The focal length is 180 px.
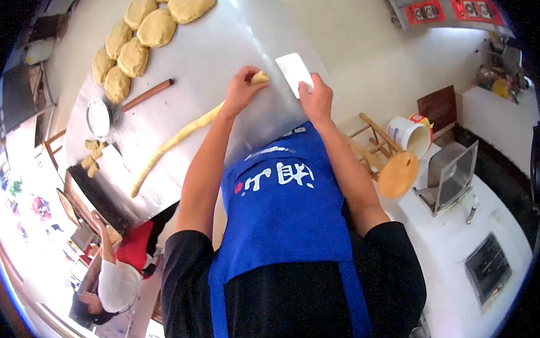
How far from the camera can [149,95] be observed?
0.523 meters

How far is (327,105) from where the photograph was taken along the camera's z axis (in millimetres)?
417

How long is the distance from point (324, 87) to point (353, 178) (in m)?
0.227

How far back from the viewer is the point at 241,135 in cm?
65.4

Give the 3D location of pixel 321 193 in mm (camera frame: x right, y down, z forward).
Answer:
(106, 50, 362)

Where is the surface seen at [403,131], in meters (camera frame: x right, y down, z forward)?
(1.019, -0.282, 1.095)

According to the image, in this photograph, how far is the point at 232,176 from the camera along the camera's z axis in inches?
20.97

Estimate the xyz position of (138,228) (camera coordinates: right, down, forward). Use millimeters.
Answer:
(-790, 364, 850)

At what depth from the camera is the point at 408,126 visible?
3.487ft

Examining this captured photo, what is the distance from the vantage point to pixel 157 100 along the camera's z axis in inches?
21.16

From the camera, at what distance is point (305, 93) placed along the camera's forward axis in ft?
1.412

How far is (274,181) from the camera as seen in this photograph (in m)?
0.397

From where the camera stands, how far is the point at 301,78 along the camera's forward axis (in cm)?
43.9
